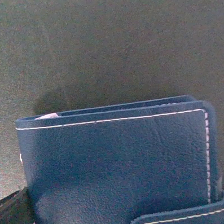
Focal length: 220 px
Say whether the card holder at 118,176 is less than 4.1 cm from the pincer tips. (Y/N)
Y.

